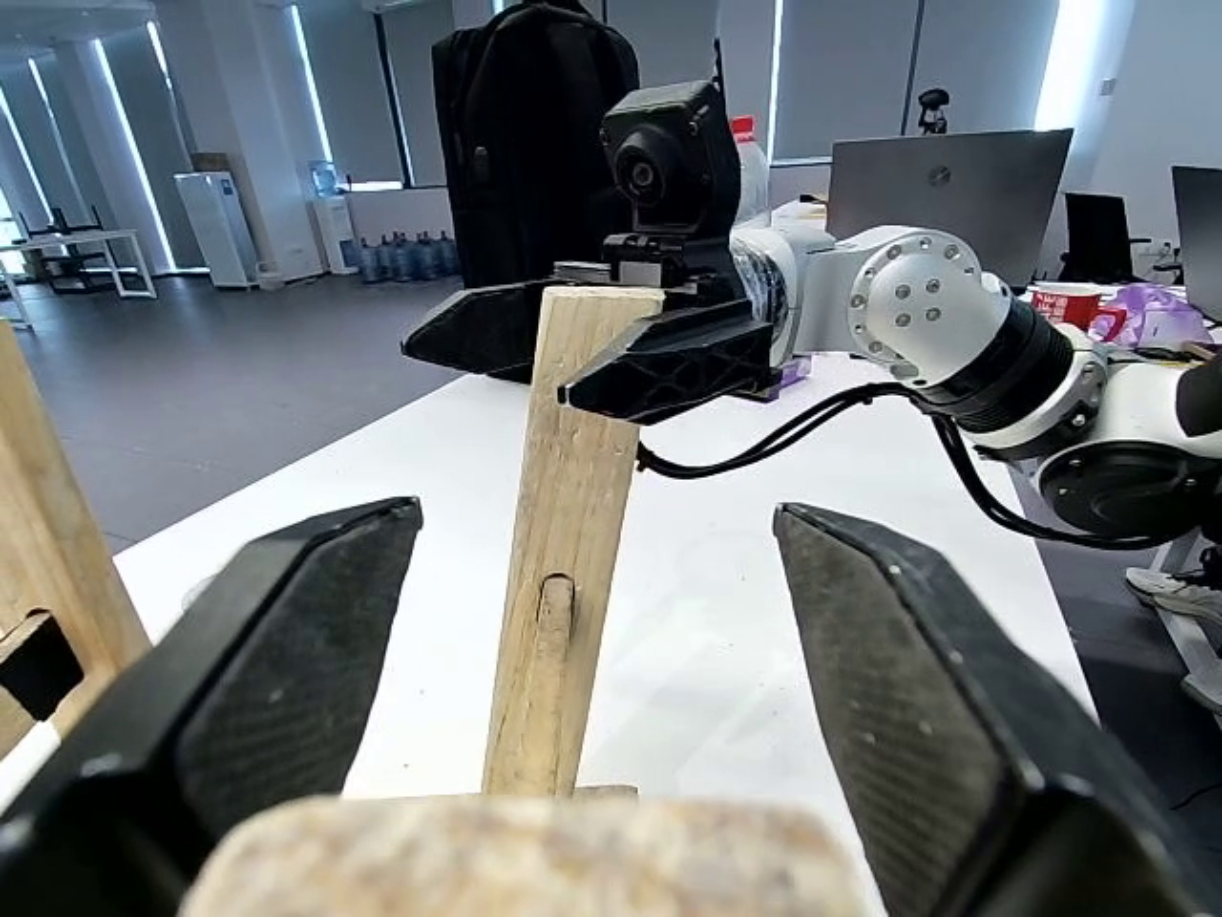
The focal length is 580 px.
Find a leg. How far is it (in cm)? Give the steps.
Position in the image: (579, 457)
Endpoints: (514, 531), (616, 548)
Size in the image = √((616 - 514)² + (548 - 531)²) = 103 px
Real size ≈ 3.7 cm
Depth = focal length × real size / size in the image = 580 × 3.7 / 103 = 20.8 cm
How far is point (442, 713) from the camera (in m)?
0.339
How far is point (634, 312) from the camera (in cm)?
18.7
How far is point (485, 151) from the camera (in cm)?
67.9
